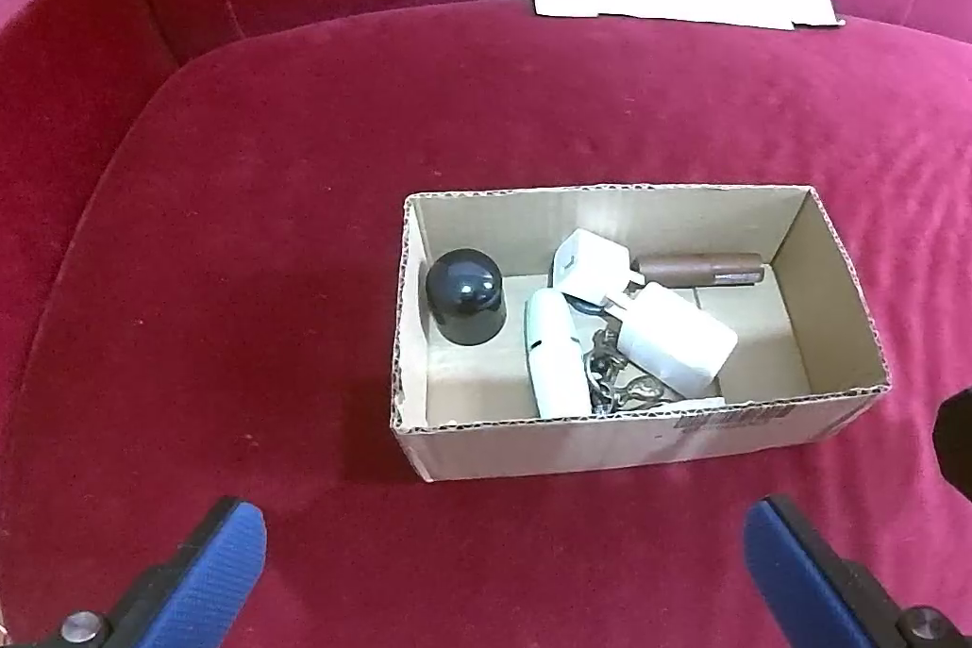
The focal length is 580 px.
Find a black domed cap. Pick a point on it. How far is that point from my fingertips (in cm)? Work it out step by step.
Where the fingertips would meet: pixel (499, 485), depth ≈ 13.1 cm
Black domed cap: pixel (463, 296), depth ≈ 27.8 cm
Ahead = object depth - fingertip depth = 27.8 - 13.1 = 14.7 cm
Right of the fingertips ≈ -1.7 cm
Down from the fingertips ≈ -5.3 cm
Straight-line distance = sqrt(ahead^2 + right^2 + down^2) = sqrt(14.7^2 + (-1.7)^2 + (-5.3)^2) = 15.7 cm
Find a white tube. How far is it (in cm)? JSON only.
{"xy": [555, 365], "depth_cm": 27.4}
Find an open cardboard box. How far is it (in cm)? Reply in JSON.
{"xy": [849, 286], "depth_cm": 23.9}
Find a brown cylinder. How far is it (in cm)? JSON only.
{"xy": [698, 271], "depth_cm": 30.8}
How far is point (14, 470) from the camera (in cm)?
27.6
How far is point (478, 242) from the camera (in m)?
0.300
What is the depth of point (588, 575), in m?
0.250
